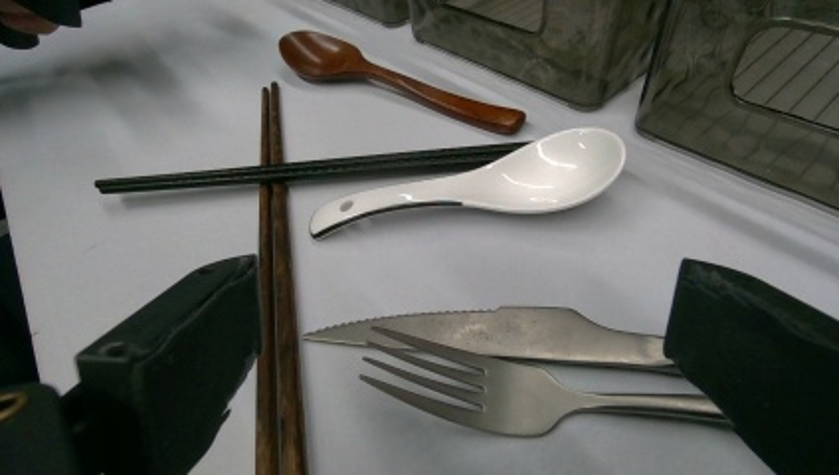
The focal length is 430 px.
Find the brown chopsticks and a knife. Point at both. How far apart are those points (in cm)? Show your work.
Brown chopsticks: pixel (276, 297), depth ~ 16.7 cm
Knife: pixel (495, 331), depth ~ 14.8 cm
Offset across the image ~ 8.2 cm
Depth offset = 16.7 - 14.8 = 1.9 cm
Distance = sqrt(offset across the image**2 + depth offset**2) = sqrt(8.2**2 + 1.9**2) = 8.4 cm
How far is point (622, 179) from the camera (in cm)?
18.9
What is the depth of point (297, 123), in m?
0.252
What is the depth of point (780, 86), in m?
0.156
